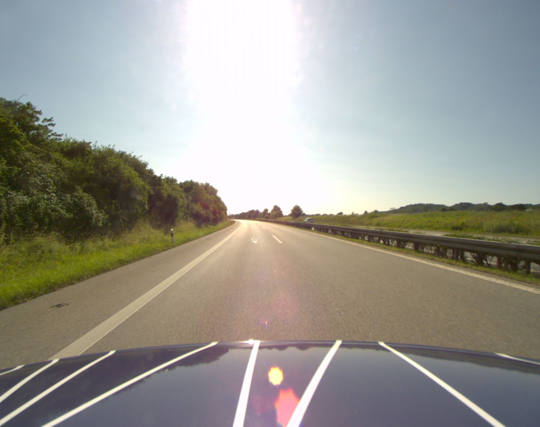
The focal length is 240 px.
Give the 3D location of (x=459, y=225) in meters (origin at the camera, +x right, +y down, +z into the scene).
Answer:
(21.36, 1.33, 28.54)

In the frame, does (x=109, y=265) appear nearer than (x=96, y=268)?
No

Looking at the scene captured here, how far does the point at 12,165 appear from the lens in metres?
10.2

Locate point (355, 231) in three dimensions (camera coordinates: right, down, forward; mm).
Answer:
(5110, 1115, 14843)

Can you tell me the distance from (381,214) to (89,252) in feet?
177

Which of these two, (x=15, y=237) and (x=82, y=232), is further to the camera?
(x=82, y=232)

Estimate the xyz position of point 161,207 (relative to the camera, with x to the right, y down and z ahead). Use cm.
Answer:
(-1166, -61, 2512)

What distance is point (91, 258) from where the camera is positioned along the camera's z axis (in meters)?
10.9

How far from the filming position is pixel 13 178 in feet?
34.2

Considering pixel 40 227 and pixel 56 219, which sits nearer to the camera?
pixel 40 227

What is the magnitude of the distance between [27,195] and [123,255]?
5.72 metres

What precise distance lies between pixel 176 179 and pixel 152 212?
18.0 m

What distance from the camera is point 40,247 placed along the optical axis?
9.18m

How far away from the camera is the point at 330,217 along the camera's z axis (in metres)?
75.8

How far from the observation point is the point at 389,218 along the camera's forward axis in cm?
4589

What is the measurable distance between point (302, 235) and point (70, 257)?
1561 cm

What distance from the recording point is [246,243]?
597 inches

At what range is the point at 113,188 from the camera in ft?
56.5

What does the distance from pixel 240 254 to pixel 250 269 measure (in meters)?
3.21

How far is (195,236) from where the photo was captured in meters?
19.1

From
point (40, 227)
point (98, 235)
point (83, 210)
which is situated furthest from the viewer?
point (98, 235)

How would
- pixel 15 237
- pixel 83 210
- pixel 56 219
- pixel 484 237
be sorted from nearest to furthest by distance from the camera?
1. pixel 15 237
2. pixel 56 219
3. pixel 83 210
4. pixel 484 237

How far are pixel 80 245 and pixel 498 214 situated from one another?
40280 millimetres
